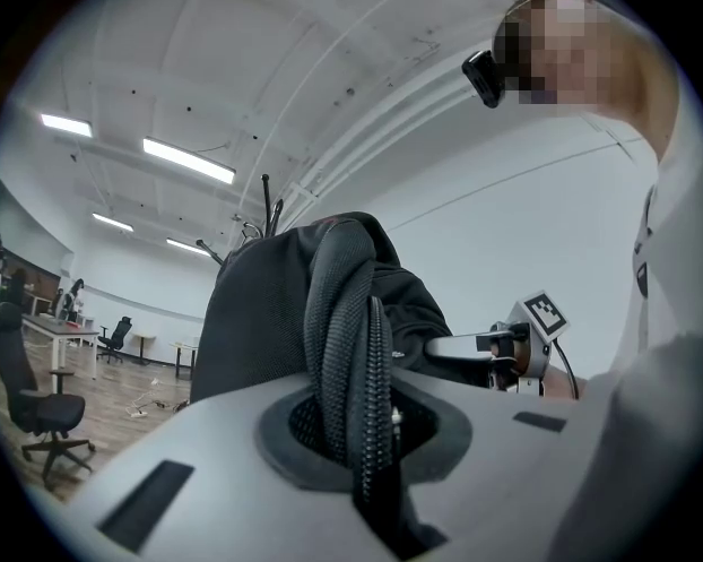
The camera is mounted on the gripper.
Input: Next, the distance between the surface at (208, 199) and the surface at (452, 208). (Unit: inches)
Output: 144.0 inches
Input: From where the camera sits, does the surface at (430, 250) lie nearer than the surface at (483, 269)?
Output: no
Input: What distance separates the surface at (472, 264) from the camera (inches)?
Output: 33.2 inches
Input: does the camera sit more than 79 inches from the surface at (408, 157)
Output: no
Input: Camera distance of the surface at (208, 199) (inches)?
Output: 93.7 inches
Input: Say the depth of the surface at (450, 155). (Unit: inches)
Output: 42.4 inches
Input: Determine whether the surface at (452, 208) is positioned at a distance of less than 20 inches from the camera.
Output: no
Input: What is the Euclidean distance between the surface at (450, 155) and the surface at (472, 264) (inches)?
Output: 37.5 inches
